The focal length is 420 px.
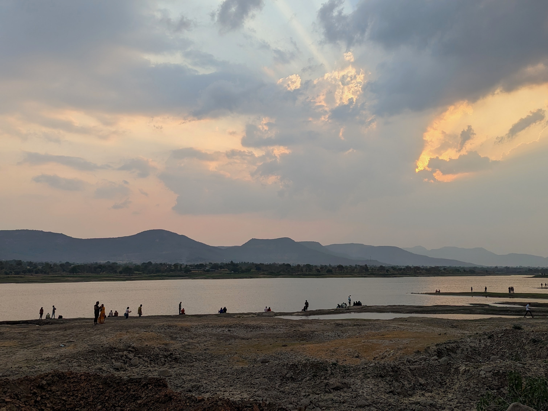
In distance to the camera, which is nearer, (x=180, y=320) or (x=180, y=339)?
(x=180, y=339)

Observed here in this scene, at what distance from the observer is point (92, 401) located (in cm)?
1388

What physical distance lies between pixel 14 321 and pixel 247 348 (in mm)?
30153

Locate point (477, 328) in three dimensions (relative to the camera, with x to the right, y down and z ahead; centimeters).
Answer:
(1650, 996, 3422)

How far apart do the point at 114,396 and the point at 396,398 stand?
9.57 metres

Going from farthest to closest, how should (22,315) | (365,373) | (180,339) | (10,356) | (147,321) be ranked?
1. (22,315)
2. (147,321)
3. (180,339)
4. (10,356)
5. (365,373)

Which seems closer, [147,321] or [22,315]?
[147,321]

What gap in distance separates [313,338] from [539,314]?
33.7m

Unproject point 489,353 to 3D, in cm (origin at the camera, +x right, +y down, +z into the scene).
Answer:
(1072, 738, 2104)

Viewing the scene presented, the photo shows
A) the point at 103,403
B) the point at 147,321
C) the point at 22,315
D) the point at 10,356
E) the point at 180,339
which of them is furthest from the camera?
the point at 22,315

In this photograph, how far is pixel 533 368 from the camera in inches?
619

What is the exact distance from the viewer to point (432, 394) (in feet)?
49.5

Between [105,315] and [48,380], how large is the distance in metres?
27.2

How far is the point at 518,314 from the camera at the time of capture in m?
50.6

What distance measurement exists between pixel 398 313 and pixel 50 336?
136 ft

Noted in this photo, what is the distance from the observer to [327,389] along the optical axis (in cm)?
1551

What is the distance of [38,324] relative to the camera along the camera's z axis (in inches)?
1615

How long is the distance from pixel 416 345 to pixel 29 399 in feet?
57.0

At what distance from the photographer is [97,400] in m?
14.0

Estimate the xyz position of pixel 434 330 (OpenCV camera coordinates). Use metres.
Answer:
(11.89, 9.31, 31.29)

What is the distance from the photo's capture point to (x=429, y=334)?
27.3 meters

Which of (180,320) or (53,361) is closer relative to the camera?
(53,361)

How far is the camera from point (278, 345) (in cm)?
2606
